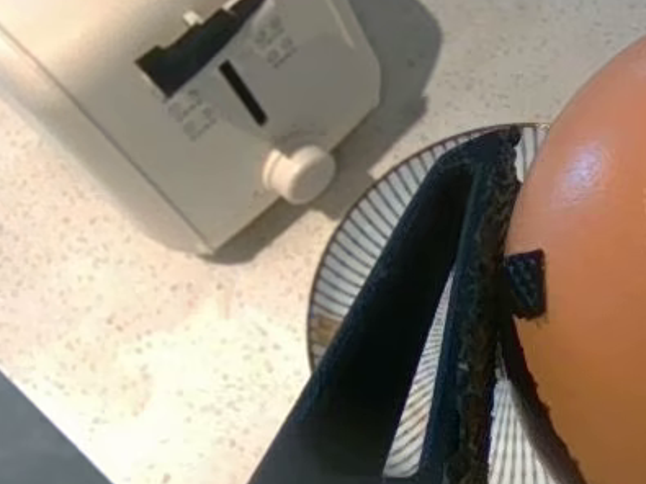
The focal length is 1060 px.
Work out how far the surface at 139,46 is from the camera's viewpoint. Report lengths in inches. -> 15.9 inches.
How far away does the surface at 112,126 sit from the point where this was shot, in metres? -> About 0.421 metres from the camera.
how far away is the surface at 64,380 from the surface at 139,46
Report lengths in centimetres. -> I'd say 18.9 centimetres.
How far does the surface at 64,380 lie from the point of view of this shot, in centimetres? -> It's 52.8 centimetres away.
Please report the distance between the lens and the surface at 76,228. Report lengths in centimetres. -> Around 56.4 centimetres.
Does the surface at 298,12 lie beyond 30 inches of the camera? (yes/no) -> No
